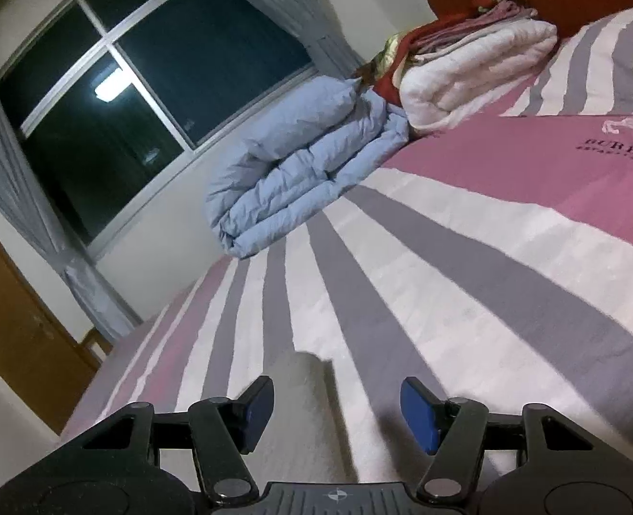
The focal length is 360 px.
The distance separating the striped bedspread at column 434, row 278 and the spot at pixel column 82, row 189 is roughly 2.007 m.
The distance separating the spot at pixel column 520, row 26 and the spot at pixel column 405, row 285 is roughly 0.849 m.
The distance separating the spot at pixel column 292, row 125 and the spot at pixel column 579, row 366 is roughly 0.769 m.
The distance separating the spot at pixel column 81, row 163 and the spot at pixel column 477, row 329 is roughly 2.085 m.
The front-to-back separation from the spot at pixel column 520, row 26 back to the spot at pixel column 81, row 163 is 0.958 m.
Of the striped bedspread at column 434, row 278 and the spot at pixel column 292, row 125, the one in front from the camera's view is the striped bedspread at column 434, row 278.
